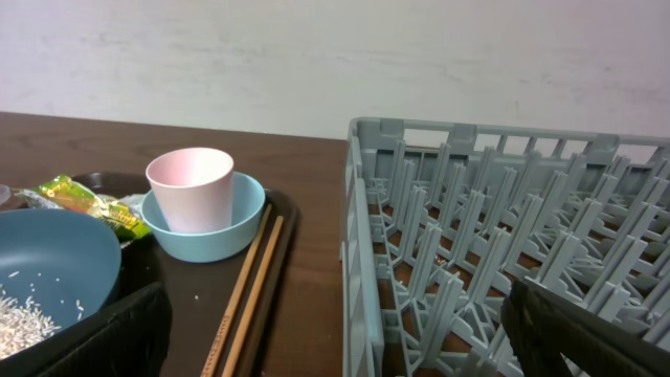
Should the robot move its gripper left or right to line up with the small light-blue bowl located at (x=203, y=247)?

left

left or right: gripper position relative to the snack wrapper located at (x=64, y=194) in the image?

right

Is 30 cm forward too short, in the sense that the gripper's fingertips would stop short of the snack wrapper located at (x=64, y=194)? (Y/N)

N

